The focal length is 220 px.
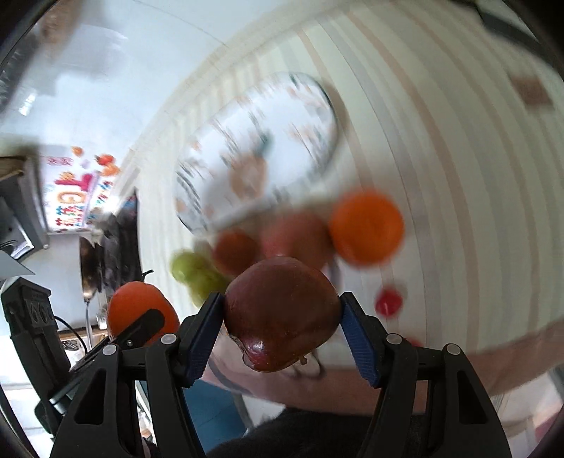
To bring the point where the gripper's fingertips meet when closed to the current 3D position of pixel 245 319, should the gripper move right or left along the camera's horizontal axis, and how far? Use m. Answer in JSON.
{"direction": "left", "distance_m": 0.017}

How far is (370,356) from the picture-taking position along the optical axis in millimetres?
66

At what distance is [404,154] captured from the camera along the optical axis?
0.554 feet

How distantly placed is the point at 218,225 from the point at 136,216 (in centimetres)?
38.4

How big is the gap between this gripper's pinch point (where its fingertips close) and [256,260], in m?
0.108

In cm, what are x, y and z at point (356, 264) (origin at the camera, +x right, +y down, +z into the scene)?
(5.9, 1.9, 16.1)

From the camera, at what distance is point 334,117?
18.8 cm

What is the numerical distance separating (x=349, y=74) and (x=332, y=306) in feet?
0.806

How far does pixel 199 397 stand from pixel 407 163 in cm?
168.1

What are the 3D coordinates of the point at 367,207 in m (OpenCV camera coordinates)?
(0.065, -0.024, 0.153)

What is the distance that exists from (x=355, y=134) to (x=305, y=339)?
194mm

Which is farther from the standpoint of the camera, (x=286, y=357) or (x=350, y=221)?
(x=350, y=221)

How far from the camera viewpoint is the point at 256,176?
254 mm

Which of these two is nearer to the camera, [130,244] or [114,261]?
[130,244]

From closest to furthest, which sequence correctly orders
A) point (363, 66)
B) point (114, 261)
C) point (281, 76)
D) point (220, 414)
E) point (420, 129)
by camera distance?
point (420, 129) → point (363, 66) → point (281, 76) → point (114, 261) → point (220, 414)

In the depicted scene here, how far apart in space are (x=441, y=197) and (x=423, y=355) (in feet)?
0.494

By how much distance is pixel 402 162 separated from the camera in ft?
0.560

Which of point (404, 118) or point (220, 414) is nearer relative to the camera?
point (404, 118)

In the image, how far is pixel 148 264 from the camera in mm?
453

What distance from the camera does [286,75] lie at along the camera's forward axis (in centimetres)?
23.6

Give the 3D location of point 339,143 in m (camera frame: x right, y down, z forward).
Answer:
(0.061, -0.099, 0.203)

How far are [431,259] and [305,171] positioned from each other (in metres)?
0.149

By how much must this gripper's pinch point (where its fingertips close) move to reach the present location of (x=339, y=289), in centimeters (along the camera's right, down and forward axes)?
(5.8, 1.4, 8.1)

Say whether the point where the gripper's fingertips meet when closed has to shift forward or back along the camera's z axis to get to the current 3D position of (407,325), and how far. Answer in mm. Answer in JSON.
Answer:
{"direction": "forward", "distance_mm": 41}

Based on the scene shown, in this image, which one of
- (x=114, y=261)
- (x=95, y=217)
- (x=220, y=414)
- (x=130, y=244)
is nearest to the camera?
(x=130, y=244)

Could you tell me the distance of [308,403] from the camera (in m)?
0.227

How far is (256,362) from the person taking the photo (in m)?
0.092
